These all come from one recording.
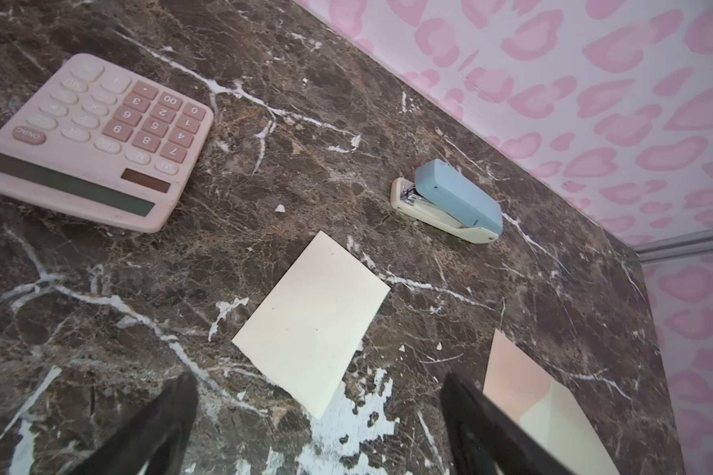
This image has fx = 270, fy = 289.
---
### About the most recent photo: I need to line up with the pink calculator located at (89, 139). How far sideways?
17.3 centimeters left

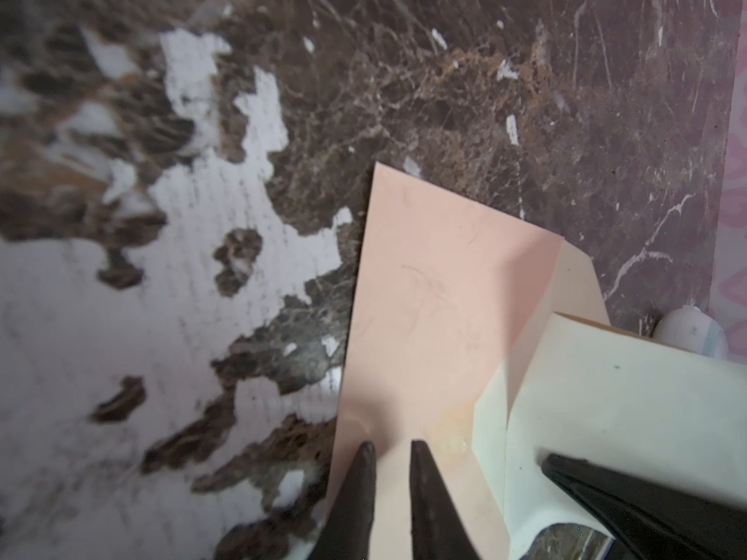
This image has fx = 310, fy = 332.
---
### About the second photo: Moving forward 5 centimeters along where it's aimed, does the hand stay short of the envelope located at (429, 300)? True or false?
false

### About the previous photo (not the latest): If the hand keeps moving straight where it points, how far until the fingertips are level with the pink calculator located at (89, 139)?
15.7 centimeters

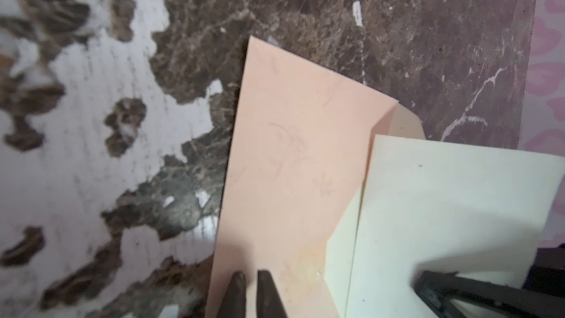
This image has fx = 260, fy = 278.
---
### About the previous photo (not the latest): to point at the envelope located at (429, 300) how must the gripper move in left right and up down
1.4 centimeters right, 3.4 centimeters up

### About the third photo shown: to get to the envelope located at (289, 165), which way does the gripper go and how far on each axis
1.8 centimeters right, 3.0 centimeters up, 2.8 centimeters forward

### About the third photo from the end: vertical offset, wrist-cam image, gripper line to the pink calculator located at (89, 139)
5.6 centimeters up

